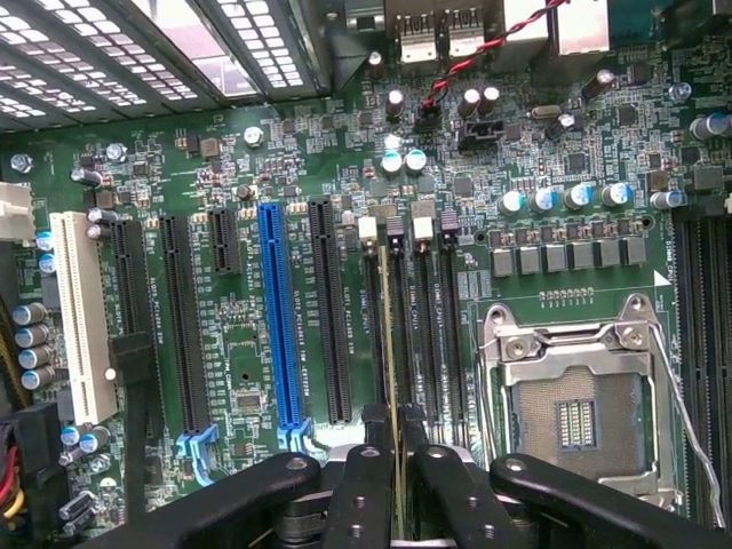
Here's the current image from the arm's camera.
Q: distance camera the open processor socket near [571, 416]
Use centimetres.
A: The range from the camera to the open processor socket near [571, 416] is 18.3 cm.
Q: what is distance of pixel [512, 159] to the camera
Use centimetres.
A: The distance between the lens and pixel [512, 159] is 18.1 cm.
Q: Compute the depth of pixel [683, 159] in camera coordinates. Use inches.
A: The range from the camera to pixel [683, 159] is 7.0 in.
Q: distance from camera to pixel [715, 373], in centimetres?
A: Relative to the camera, pixel [715, 373] sits at a depth of 17.9 cm.
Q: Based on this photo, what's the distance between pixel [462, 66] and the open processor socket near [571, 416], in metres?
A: The direct distance between pixel [462, 66] and the open processor socket near [571, 416] works out to 0.141 m.
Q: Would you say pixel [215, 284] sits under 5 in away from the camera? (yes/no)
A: no
